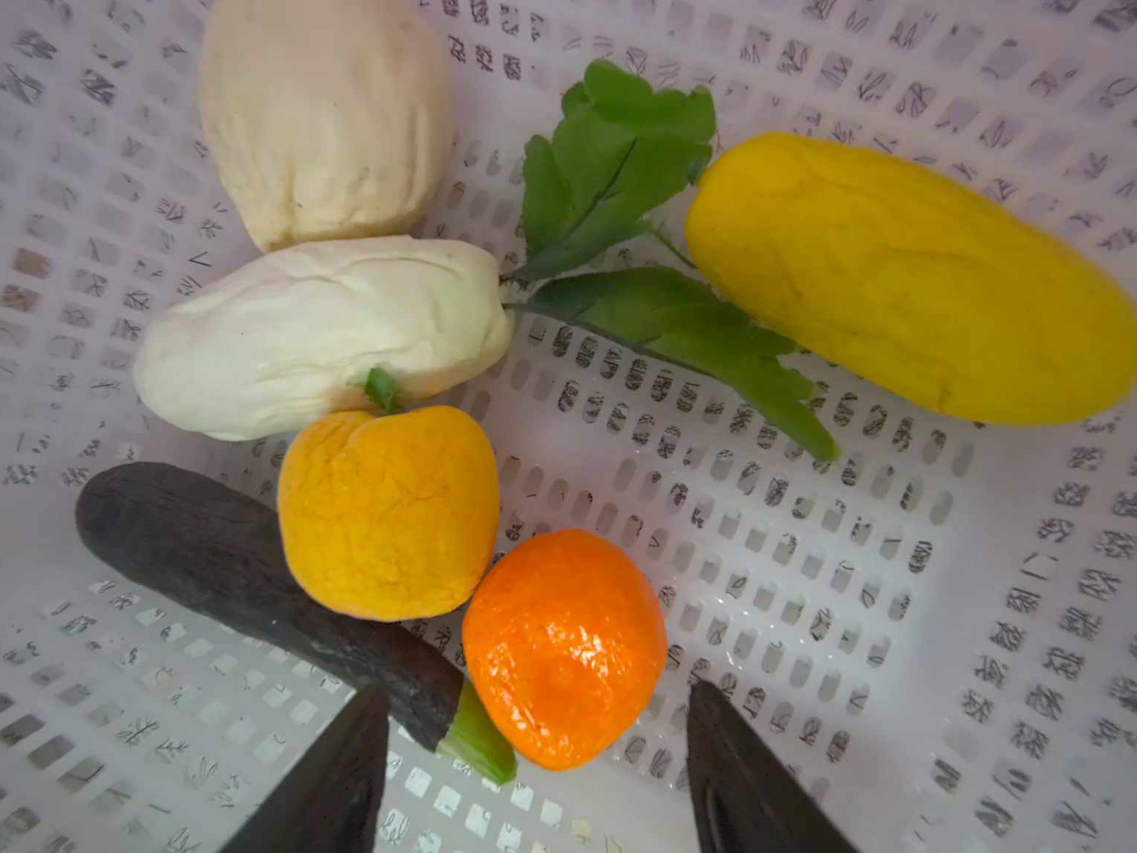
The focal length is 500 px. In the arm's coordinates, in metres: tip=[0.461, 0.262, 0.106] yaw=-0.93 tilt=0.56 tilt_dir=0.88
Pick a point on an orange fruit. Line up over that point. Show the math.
Orange fruit: pixel (562, 629)
Going straight down, the gripper lands at: (555, 642)
Offset right in the picture ≈ 0.002 m
Offset up in the picture ≈ 0.004 m
Picture right, in the arm's axes = (cos(yaw), sin(yaw)) = (cos(-0.93), sin(-0.93)) = (0.598, -0.802)
Picture up, in the arm's axes = (-sin(yaw), cos(yaw)) = (0.802, 0.598)
Move = offset right * picture right + offset up * picture up = 0.002 * (0.598, -0.802) + 0.004 * (0.802, 0.598) = (0.004, 0.001) m
New position = tip + move = (0.461, 0.262) + (0.004, 0.001) = (0.465, 0.263) m
Length of the move = sqrt(0.004^2 + 0.001^2) = 0.004 m
Lined up before moving (within 0.02 m)? 0.004 < 0.02, so yes
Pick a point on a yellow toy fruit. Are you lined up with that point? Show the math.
Yellow toy fruit: pixel (863, 253)
Going straight down, the gripper lands at: (555, 642)
Offset right in the picture ≈ 0.076 m
Offset up in the picture ≈ 0.092 m
Picture right, in the arm's axes = (cos(yaw), sin(yaw)) = (cos(-0.93), sin(-0.93)) = (0.598, -0.802)
Picture up, in the arm's axes = (-sin(yaw), cos(yaw)) = (0.802, 0.598)
Move = offset right * picture right + offset up * picture up = 0.076 * (0.598, -0.802) + 0.092 * (0.802, 0.598) = (0.119, -0.006) m
New position = tip + move = (0.461, 0.262) + (0.119, -0.006) = (0.580, 0.256) m
Length of the move = sqrt(0.119^2 + (-0.006)^2) = 0.119 m
Lined up (within 0.02 m)? 0.119 >= 0.02, so no
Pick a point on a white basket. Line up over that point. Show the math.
White basket: pixel (966, 614)
Going straight down, the gripper lands at: (555, 642)
Offset right in the picture ≈ 0.124 m
Offset up in the picture ≈ 0.001 m
Picture right, in the arm's axes = (cos(yaw), sin(yaw)) = (cos(-0.93), sin(-0.93)) = (0.598, -0.802)
Picture up, in the arm's axes = (-sin(yaw), cos(yaw)) = (0.802, 0.598)
Move = offset right * picture right + offset up * picture up = 0.124 * (0.598, -0.802) + 0.001 * (0.802, 0.598) = (0.075, -0.099) m
New position = tip + move = (0.461, 0.262) + (0.075, -0.099) = (0.536, 0.163) m
Length of the move = sqrt(0.075^2 + (-0.099)^2) = 0.124 m
Lined up before moving (within 0.02 m)? 0.124 >= 0.02, so no
